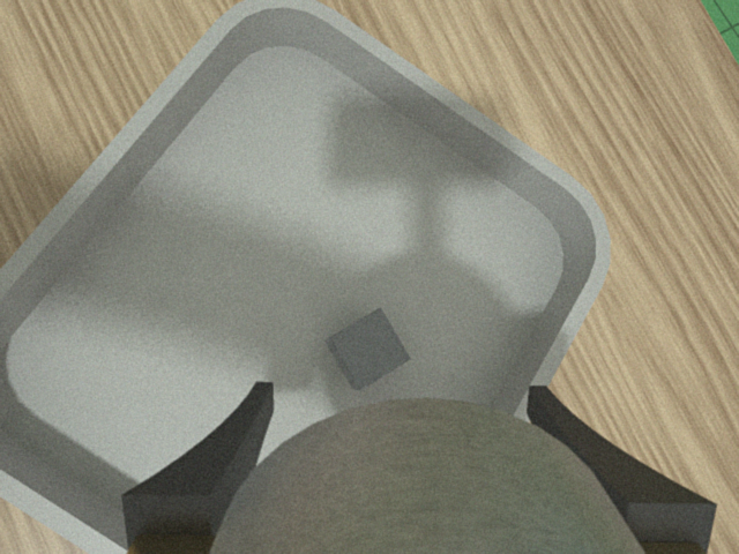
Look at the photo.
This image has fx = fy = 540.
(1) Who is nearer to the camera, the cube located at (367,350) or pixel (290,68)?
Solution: The cube located at (367,350).
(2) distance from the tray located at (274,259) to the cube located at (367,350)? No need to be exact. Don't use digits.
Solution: Six centimetres.
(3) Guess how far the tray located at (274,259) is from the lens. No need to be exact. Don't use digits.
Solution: Twenty-two centimetres.
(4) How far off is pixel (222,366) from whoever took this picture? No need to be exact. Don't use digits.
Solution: Twenty-one centimetres.
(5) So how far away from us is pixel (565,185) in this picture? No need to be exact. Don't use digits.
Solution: Twenty-two centimetres.
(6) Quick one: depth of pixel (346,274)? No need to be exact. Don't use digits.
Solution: Twenty-two centimetres.
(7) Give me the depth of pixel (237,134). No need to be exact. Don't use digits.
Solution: Twenty-three centimetres.
